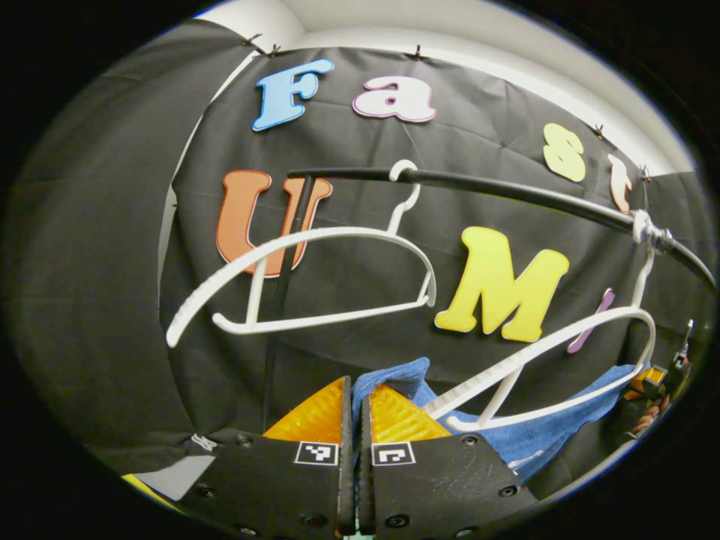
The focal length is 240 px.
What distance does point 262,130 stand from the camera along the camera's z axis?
492 mm

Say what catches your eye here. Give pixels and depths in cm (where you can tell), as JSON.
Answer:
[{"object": "black rail", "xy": [518, 193], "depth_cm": 15.3}, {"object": "blue knitted garment", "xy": [541, 431]}, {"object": "white hanger", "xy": [556, 352]}]

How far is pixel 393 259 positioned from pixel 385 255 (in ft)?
0.07

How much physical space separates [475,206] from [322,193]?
345 mm

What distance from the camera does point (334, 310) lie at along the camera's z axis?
21.40 inches

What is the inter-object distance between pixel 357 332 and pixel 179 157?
2.348ft

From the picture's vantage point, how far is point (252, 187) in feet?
1.68

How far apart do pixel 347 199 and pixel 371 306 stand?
0.28 meters

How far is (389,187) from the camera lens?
0.49 metres

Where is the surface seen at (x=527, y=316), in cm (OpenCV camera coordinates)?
(43.3, 13.2, 49.8)

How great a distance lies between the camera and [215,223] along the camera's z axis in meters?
0.53

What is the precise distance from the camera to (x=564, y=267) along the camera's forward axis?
0.47 meters

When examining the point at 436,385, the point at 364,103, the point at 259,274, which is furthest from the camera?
the point at 436,385

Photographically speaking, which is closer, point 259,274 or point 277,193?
point 259,274

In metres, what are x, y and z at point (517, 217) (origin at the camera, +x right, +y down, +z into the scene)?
(0.381, -0.145, 0.476)

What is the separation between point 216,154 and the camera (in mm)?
495

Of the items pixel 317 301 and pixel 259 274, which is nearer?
pixel 259 274

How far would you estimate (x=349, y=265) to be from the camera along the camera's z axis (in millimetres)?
528
